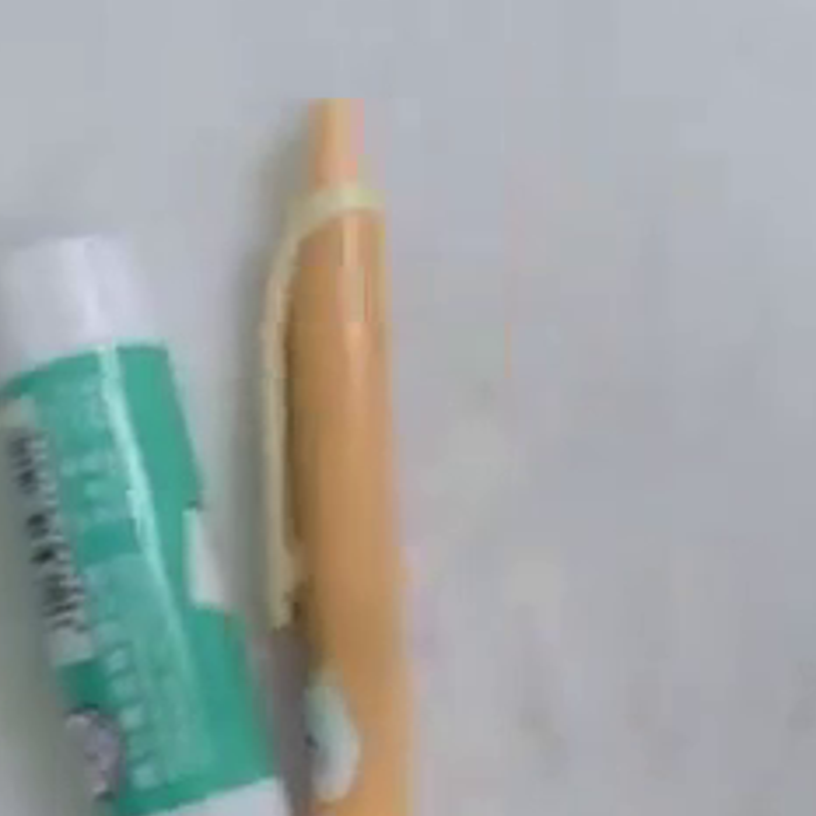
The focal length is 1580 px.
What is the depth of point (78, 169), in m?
0.193
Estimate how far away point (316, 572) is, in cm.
18.5
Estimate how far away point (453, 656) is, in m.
0.191
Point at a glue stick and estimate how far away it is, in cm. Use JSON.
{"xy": [127, 625], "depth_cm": 16.8}
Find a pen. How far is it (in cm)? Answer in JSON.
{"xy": [355, 740], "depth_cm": 18.3}
